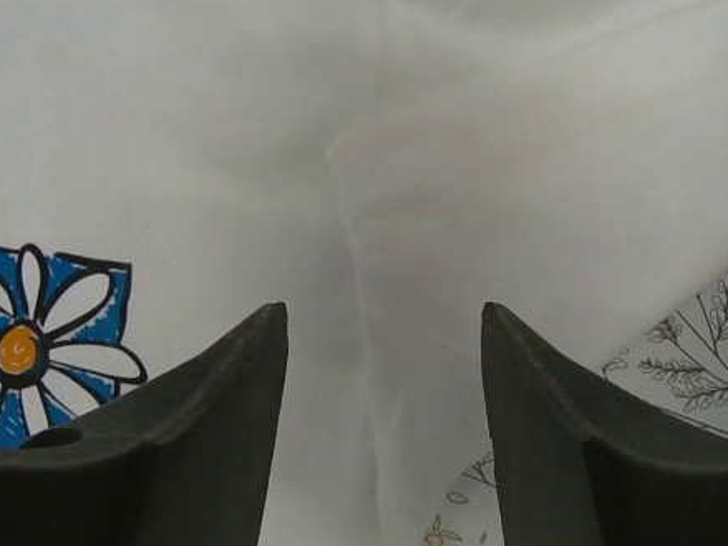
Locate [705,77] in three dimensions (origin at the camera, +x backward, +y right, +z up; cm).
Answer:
(-17.0, 9.3, 5.3)

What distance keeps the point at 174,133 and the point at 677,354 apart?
0.16 meters

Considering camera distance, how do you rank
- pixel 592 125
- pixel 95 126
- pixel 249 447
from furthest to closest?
pixel 95 126 → pixel 592 125 → pixel 249 447

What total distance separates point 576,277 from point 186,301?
11.5 centimetres

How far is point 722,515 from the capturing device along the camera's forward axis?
4.7 cm

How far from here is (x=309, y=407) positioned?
0.651 feet

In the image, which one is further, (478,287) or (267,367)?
(478,287)

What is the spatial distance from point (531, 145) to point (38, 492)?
6.21 inches

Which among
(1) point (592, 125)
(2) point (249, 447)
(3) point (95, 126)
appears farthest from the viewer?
(3) point (95, 126)

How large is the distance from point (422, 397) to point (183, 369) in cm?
10.2

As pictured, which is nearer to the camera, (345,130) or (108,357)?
(345,130)

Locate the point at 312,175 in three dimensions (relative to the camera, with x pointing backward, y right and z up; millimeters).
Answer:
(-189, -15, 29)

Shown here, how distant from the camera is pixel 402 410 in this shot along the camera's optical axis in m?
0.19

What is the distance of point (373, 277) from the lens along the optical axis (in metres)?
0.19

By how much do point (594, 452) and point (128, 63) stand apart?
0.18 m

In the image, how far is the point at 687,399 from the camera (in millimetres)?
183

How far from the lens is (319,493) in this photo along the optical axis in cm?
20.1

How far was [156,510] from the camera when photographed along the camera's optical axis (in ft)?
0.23

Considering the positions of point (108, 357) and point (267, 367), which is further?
point (108, 357)

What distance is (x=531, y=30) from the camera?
0.17 meters

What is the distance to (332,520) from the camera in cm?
20.2

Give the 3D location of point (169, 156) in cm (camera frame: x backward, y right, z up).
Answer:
(-19.5, -5.8, 3.5)

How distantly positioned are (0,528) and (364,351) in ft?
0.48
